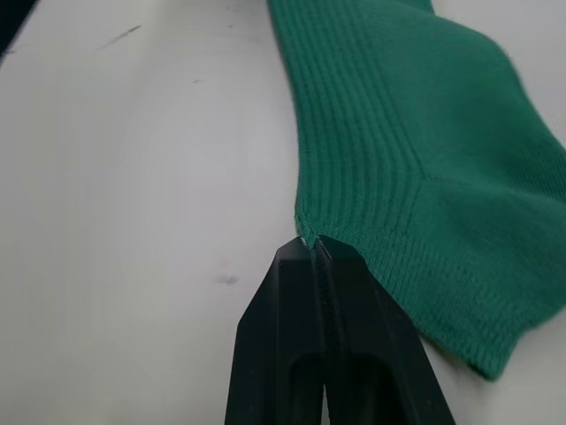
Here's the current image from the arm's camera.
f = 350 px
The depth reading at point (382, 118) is 11.1cm.
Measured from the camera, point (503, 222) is 9.7cm away.
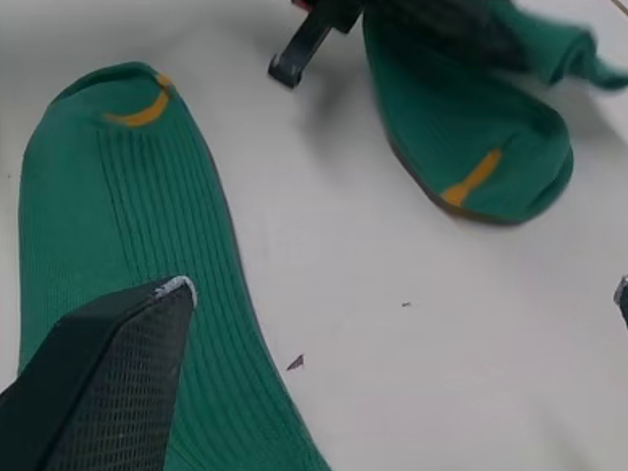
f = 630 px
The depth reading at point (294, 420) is 18.8cm.
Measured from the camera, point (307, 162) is 25.8cm away.
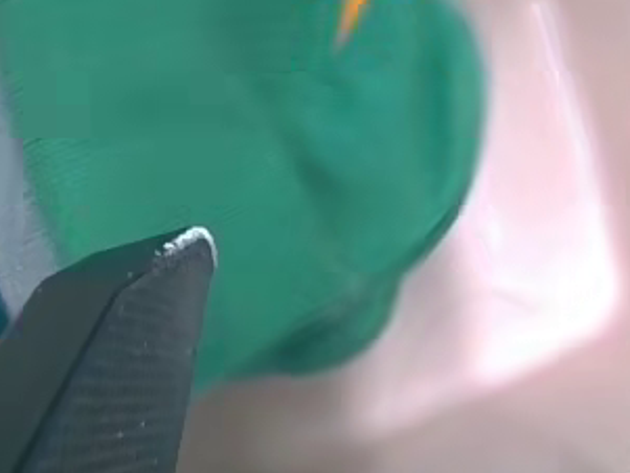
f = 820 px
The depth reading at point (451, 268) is 27.4cm.
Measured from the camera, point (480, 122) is 20.4cm away.
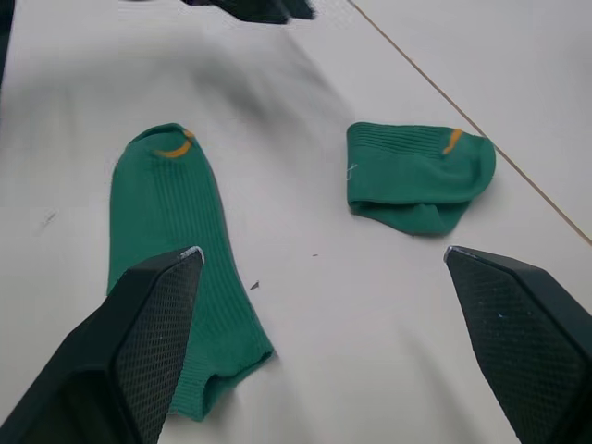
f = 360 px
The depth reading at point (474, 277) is 8.8cm.
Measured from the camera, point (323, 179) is 27.2cm away.
